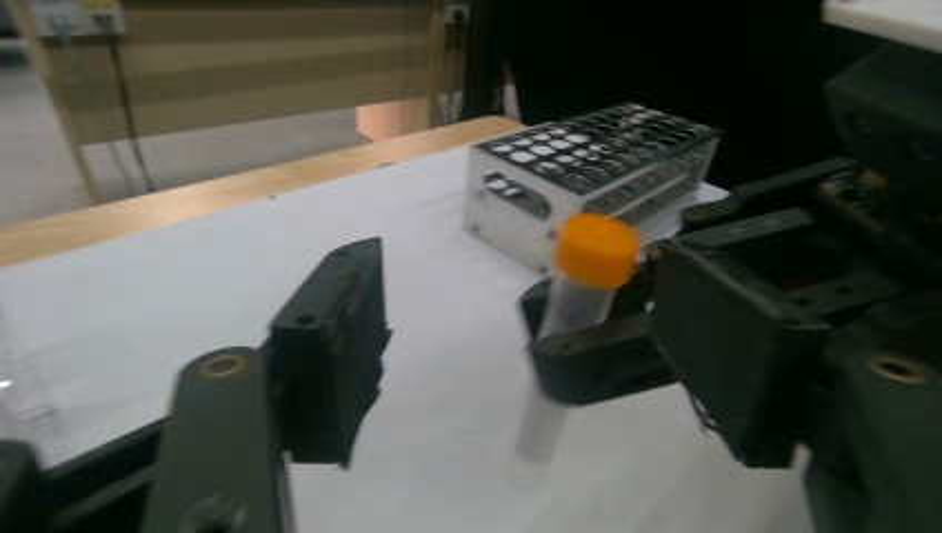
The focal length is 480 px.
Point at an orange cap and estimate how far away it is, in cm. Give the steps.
Position in the image: (600, 243)
Edges: (557, 241), (633, 260)
Span in the image = sqrt((633 - 557)^2 + (260 - 241)^2) = 78 px
Physical span ≈ 2.0 cm
Distance from the camera = focal length * physical span / span in the image = 480 * 2.0 / 78 = 12.3 cm
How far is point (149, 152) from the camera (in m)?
2.010
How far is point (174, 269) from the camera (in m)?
0.330
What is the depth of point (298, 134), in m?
2.310
